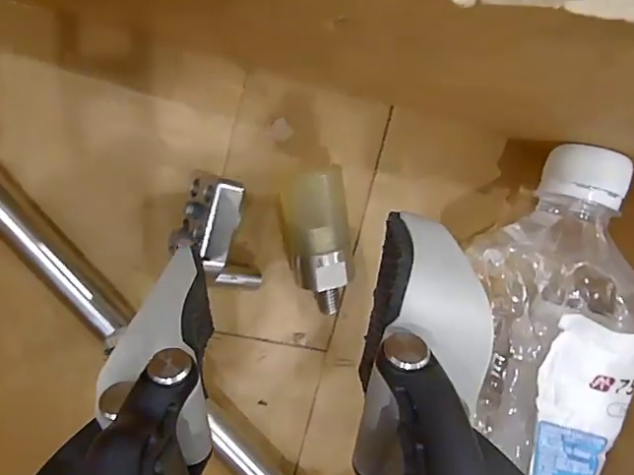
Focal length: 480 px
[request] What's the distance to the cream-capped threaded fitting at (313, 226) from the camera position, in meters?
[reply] 0.18 meters
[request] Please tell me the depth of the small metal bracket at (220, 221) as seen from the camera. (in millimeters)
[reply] 168 millimeters
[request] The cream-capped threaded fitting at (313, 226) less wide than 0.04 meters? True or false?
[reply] True
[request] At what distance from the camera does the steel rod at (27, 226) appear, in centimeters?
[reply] 17 centimeters
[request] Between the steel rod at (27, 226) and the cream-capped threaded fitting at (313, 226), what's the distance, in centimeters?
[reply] 10 centimeters
